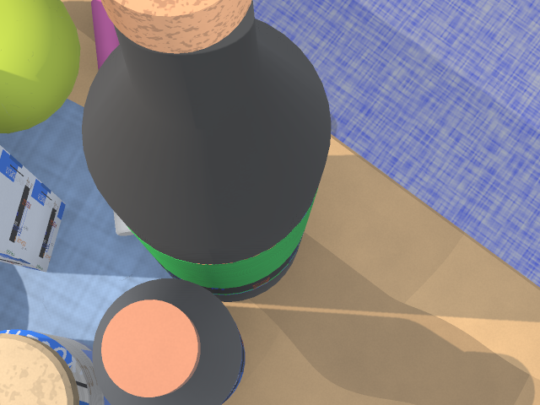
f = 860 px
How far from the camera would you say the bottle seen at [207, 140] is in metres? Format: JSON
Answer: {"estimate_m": 0.211}
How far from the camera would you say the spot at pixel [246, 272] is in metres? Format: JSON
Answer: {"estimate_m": 0.326}
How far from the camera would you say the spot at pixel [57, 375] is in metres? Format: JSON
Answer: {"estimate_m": 0.328}
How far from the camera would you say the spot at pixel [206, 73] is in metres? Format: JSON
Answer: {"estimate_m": 0.176}
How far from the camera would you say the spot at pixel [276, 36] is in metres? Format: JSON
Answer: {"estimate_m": 0.246}
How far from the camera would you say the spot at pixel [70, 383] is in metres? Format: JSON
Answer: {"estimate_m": 0.329}
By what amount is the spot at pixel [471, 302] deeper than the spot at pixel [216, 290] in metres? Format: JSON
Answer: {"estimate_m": 0.060}
